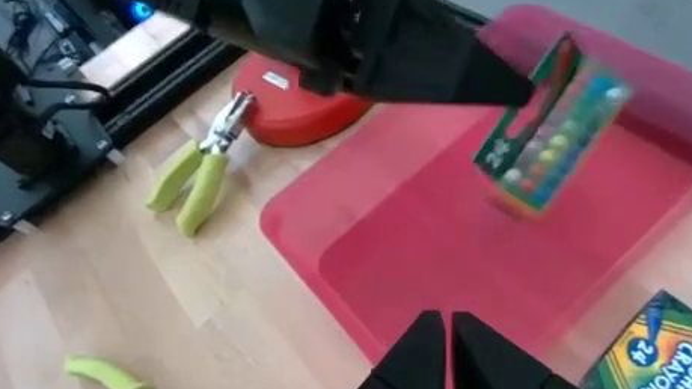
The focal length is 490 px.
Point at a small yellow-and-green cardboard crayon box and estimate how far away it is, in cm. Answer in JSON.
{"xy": [551, 125], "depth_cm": 22.2}
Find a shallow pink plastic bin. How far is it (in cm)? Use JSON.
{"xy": [376, 246], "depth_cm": 36.5}
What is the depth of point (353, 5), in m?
0.18
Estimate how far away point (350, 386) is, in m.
0.32
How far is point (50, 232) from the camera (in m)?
0.47
